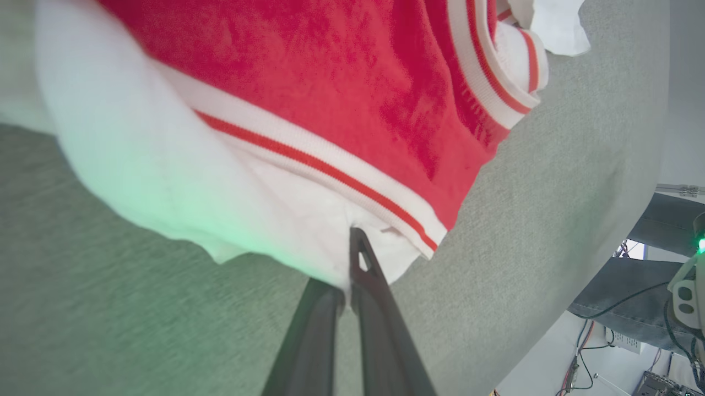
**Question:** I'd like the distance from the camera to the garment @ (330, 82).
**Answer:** approximately 9.1 centimeters

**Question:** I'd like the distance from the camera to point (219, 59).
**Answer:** approximately 7.5 centimeters

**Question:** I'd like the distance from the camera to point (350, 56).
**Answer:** approximately 9.3 centimeters

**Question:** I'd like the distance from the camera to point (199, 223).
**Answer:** approximately 7.6 centimeters

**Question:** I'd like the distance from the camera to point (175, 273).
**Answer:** approximately 8.1 centimeters

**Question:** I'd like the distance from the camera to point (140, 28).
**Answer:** approximately 6.5 centimeters

